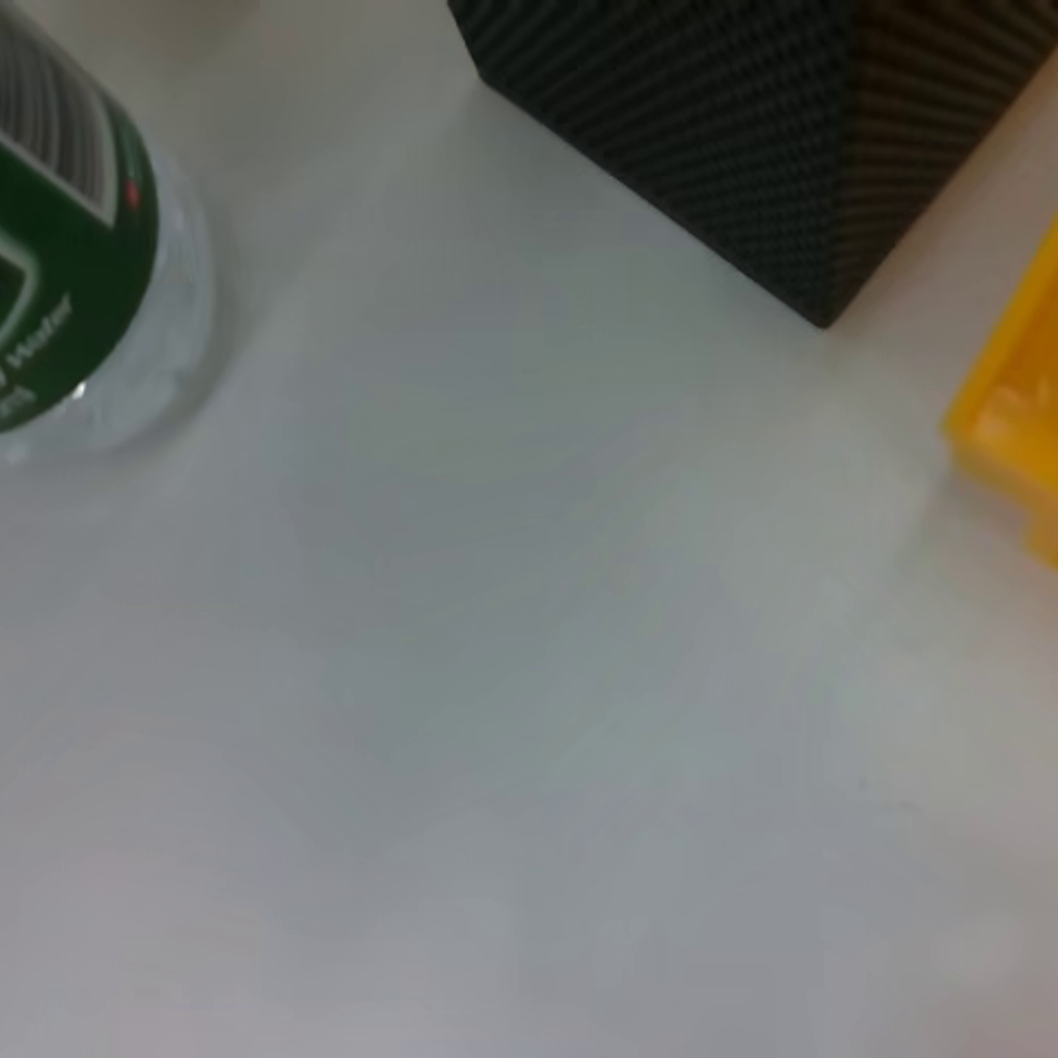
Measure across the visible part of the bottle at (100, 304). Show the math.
Physical size ≈ 5.3 cm
Opposite edges: (100, 84), (100, 455)
Size in the image = 455 - 84 = 371 px
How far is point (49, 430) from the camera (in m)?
0.19
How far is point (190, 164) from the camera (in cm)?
21.8
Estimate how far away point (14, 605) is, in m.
0.21
